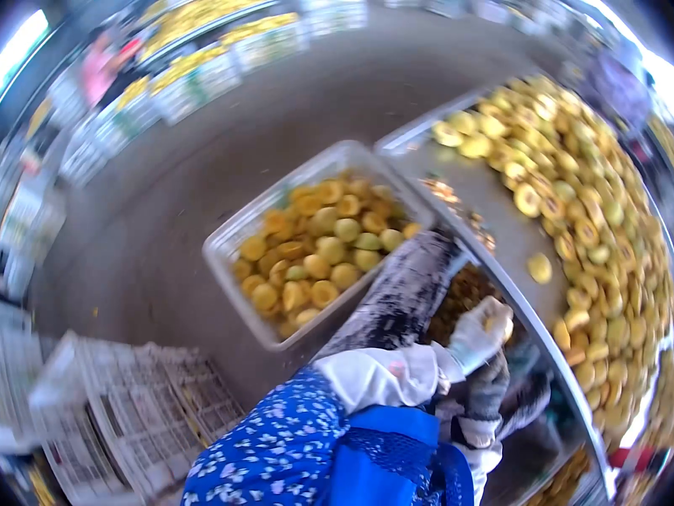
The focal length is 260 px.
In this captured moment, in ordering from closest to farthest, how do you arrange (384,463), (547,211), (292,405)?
(384,463), (292,405), (547,211)

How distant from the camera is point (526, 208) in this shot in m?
0.452

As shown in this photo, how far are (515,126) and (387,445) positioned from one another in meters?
0.722

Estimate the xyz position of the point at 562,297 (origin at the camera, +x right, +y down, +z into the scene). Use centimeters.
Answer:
(50.8, 9.3, 40.8)

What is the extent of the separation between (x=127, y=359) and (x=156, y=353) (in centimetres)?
12.1

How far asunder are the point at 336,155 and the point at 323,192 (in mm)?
130

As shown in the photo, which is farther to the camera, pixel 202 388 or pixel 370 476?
pixel 202 388

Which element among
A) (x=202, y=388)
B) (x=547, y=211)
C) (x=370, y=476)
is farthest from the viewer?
(x=202, y=388)

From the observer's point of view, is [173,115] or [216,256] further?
[173,115]

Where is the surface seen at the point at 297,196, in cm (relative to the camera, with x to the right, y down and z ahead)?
(-11.1, -15.9, 70.9)

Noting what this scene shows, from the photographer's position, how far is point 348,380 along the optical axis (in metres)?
0.291

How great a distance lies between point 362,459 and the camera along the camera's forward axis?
170mm

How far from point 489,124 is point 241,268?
742 millimetres

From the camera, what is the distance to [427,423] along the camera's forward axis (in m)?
0.237

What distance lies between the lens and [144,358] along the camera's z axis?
0.462 meters

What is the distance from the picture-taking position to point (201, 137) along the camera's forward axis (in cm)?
113.4

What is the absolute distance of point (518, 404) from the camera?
0.345 metres

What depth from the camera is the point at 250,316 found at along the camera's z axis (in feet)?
1.785

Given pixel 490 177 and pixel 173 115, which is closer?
pixel 490 177

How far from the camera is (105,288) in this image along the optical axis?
32.73 inches

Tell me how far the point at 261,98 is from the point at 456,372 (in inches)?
60.80

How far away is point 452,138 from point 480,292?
44.5 cm

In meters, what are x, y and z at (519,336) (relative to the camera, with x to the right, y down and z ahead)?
(0.530, 0.236, 0.585)
